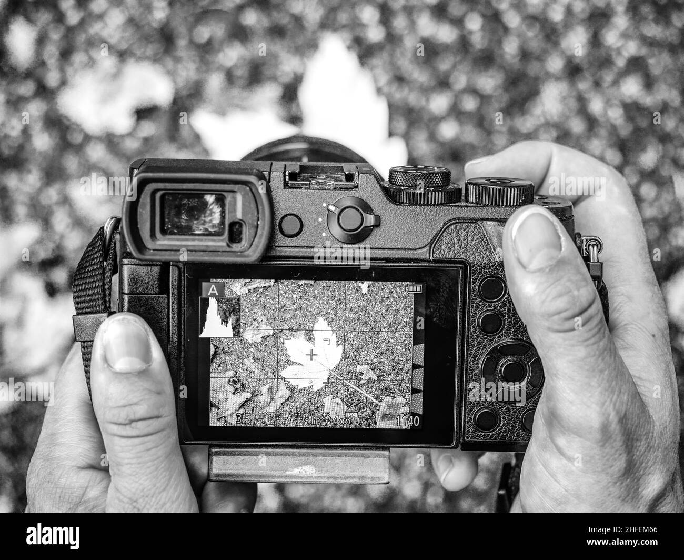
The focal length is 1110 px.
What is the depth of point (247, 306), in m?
0.308
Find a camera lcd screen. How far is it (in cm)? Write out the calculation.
Pixel: (321, 353)
Edge pixels: (186, 353), (457, 353)
Size in pixels = 457 − 186 = 271 px
Real size ≈ 7.6 cm
Distance from the camera = focal length × real size ÷ size in pixels = 1110 × 7.6 ÷ 271 = 31.1 cm
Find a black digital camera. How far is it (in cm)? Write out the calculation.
Pixel: (324, 297)
Edge pixels: (86, 252), (603, 297)
Size in pixels = √((603 − 86)² + (297 − 252)²) = 519 px
Real size ≈ 14.5 cm
Distance from the camera = focal length × real size ÷ size in pixels = 1110 × 14.5 ÷ 519 = 31.0 cm
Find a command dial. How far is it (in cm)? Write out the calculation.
Pixel: (421, 186)
Edge pixels: (383, 185), (460, 189)
Size in pixels = √((460 − 383)² + (189 − 185)²) = 77 px
Real size ≈ 2.1 cm
Distance from the camera = focal length × real size ÷ size in pixels = 1110 × 2.1 ÷ 77 = 30.3 cm
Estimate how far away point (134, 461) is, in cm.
30.8
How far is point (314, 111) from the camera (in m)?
0.422
